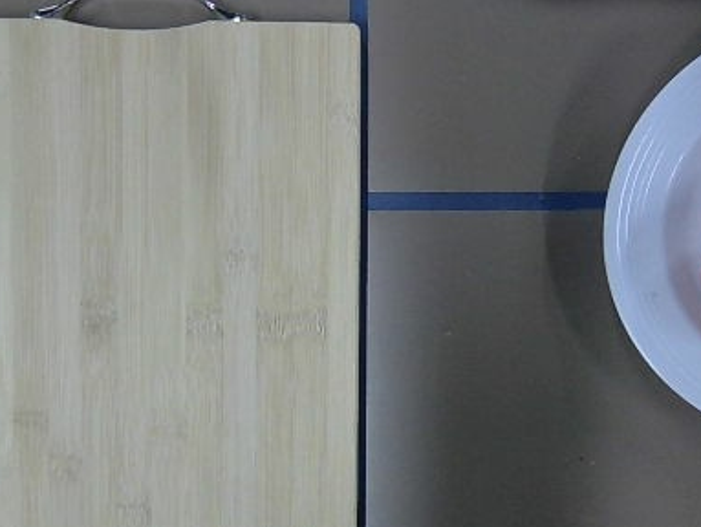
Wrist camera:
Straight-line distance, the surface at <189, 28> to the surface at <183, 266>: 12.5 centimeters.
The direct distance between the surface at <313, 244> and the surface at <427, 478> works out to 14.7 centimeters.
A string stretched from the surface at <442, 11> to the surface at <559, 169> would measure 10.6 centimeters.
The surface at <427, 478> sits 47.6 centimeters from the camera.
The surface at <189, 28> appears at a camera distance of 44.9 centimeters.
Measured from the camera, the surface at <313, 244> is 45.4 centimeters away.
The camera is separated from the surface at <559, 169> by 45.8 centimeters.
